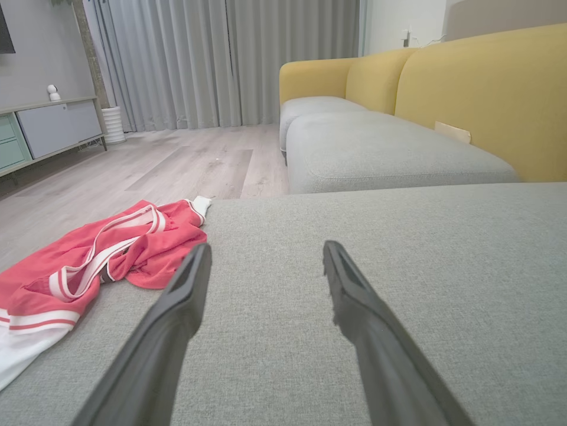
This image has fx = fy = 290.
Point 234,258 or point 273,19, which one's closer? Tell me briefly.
Point 234,258, I think.
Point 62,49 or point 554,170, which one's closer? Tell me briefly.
Point 554,170, I think.
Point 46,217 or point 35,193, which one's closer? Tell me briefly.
Point 46,217, I think.
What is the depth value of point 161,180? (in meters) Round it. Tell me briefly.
It's about 1.9 m away.
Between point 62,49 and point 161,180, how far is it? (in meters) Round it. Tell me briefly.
It's about 2.2 m.
